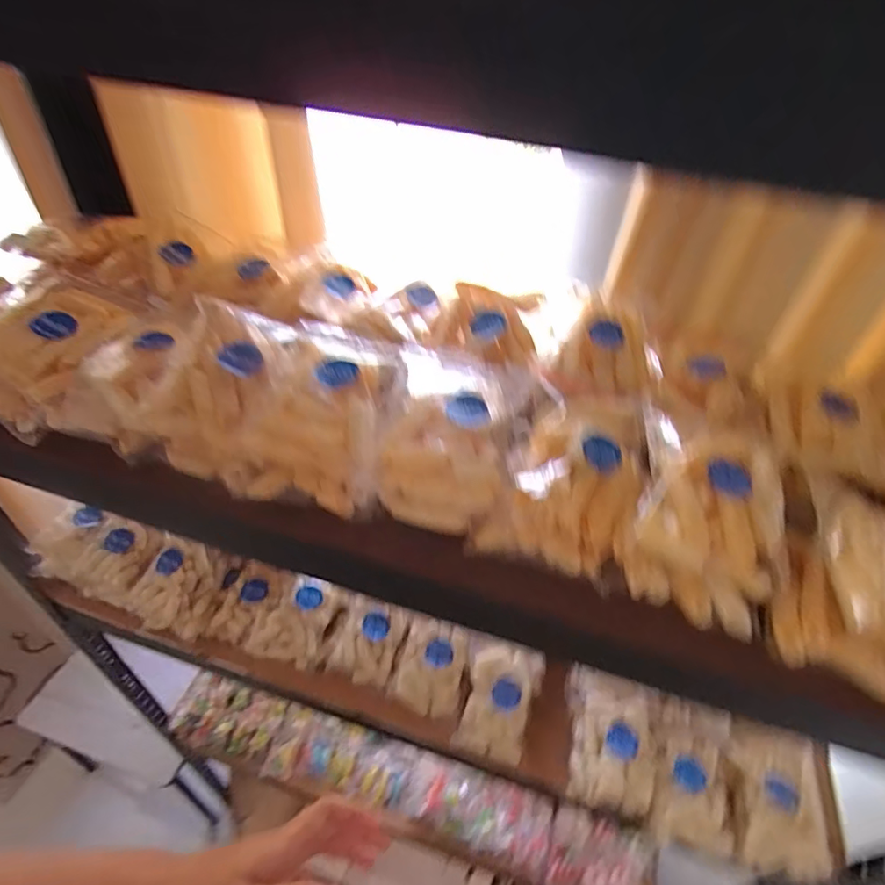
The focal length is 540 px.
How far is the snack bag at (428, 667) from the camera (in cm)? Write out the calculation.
Opposite edges: (447, 622), (420, 715)
True span ≈ 10.2 cm
Span in pixels = √((447 - 420)² + (715 - 622)²) = 97 px
Depth = focal length · true span / span in pixels = 540 · 10.2 / 97 = 56.8 cm
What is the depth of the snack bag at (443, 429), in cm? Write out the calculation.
Opposite edges: (466, 359), (423, 528)
True span ≈ 12.4 cm
Span in pixels = √((466 - 423)² + (528 - 359)²) = 174 px
Depth = focal length · true span / span in pixels = 540 · 12.4 / 174 = 38.5 cm
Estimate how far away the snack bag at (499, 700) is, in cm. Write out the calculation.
Opposite edges: (511, 643), (479, 756)
True span ≈ 12.1 cm
Span in pixels = √((511 - 479)² + (756 - 643)²) = 117 px
Depth = focal length · true span / span in pixels = 540 · 12.1 / 117 = 55.8 cm
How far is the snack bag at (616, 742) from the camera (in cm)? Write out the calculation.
Opposite edges: (613, 675), (611, 811)
True span ≈ 13.6 cm
Span in pixels = √((613 - 611)² + (811 - 675)²) = 136 px
Depth = focal length · true span / span in pixels = 540 · 13.6 / 136 = 54.0 cm
